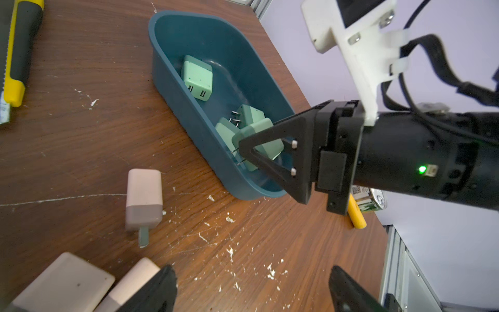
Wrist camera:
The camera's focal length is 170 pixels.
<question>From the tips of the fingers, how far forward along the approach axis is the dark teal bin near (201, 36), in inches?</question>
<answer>about 9.7 inches</answer>
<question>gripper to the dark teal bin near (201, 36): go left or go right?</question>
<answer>left</answer>
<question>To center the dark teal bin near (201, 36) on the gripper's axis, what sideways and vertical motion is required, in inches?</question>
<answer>2.8 inches to the left; 5.3 inches up</answer>
